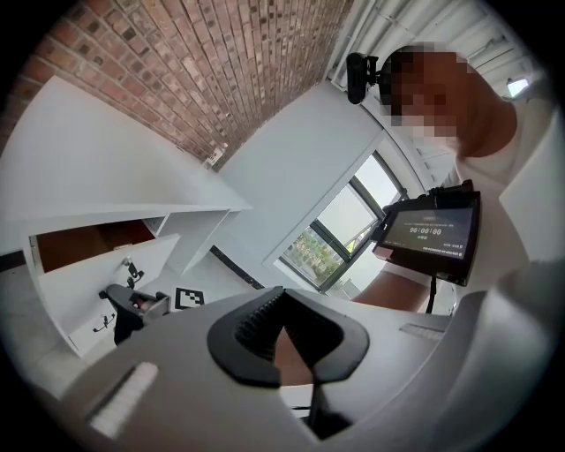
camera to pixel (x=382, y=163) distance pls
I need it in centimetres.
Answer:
~176.1 centimetres
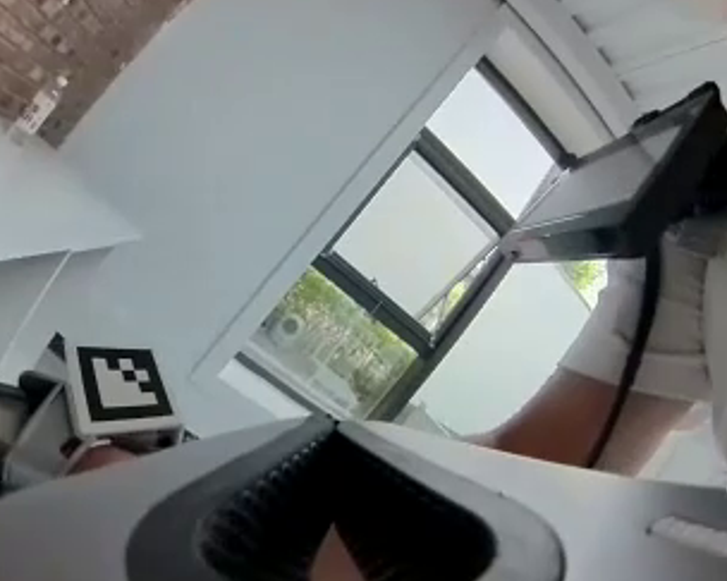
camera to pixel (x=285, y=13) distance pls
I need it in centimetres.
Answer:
~128.4 centimetres
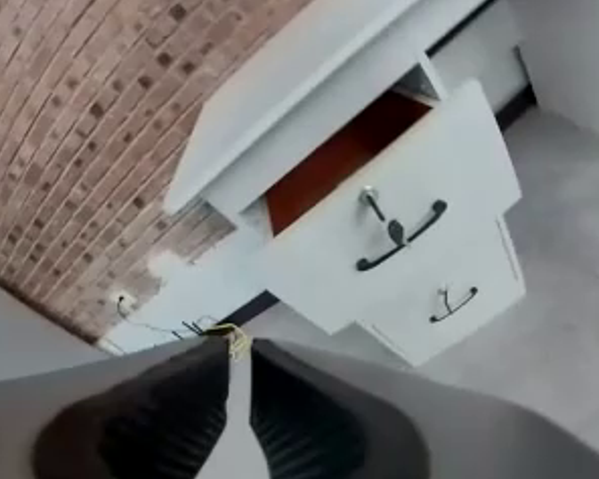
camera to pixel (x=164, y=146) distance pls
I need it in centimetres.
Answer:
~85.5 centimetres
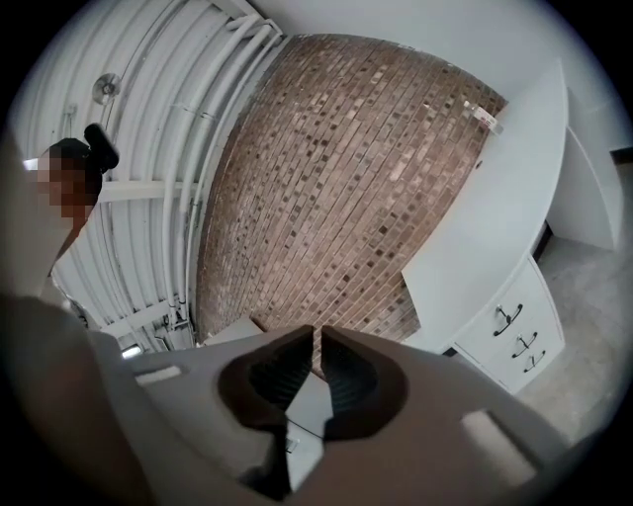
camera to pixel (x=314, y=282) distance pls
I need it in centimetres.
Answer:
~106.7 centimetres
